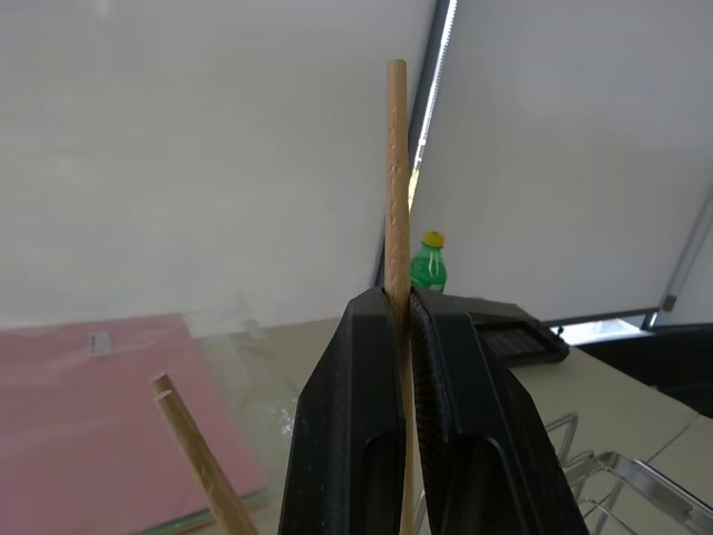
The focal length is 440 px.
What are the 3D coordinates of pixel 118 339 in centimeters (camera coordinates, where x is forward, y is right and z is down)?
(46.8, -25.2, 7.5)

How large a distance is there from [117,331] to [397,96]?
1.541 feet

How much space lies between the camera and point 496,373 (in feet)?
0.223

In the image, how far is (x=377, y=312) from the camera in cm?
7.9

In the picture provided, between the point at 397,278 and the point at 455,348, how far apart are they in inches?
1.17

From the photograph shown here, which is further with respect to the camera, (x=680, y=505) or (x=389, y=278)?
(x=680, y=505)

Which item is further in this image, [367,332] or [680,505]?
[680,505]

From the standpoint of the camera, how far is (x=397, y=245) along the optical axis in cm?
10.0

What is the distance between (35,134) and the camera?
54.5 centimetres

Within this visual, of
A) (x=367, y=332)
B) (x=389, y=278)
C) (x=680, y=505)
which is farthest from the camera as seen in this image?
(x=680, y=505)

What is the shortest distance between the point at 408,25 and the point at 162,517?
781 mm

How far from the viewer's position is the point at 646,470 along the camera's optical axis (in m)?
0.217

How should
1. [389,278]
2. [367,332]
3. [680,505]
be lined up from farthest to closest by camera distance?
[680,505]
[389,278]
[367,332]

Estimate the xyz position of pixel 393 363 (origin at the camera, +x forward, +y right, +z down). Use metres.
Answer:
(0.067, 0.006, 0.014)

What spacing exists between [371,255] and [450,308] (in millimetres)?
808

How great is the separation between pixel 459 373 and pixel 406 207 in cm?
4.9

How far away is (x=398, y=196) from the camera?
0.105 meters

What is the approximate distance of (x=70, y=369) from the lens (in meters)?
0.412

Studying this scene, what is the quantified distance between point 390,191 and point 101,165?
0.612 meters

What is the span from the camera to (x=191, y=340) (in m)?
0.492

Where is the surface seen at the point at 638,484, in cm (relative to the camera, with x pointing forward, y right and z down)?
(21.8, 14.2, 10.8)

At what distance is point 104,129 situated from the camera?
0.582 metres
